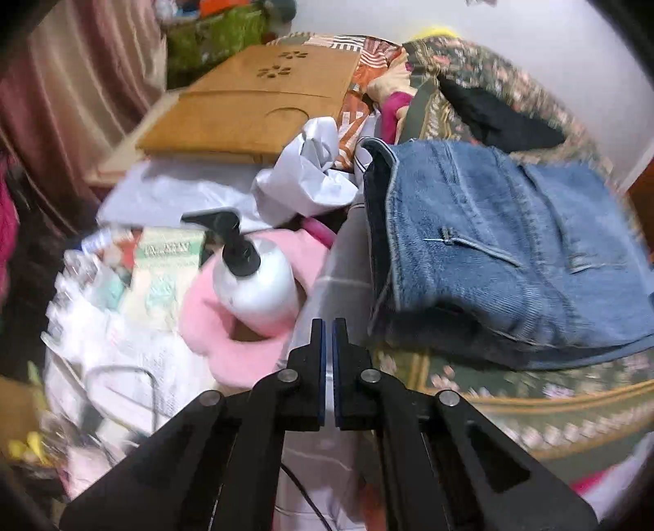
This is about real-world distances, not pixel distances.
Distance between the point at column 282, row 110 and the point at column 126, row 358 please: 43.1 cm
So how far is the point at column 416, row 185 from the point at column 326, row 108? 27.6 cm
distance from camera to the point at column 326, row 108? 33.6 cm
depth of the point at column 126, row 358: 24.9 cm
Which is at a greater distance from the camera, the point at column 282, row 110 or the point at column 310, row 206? The point at column 282, row 110
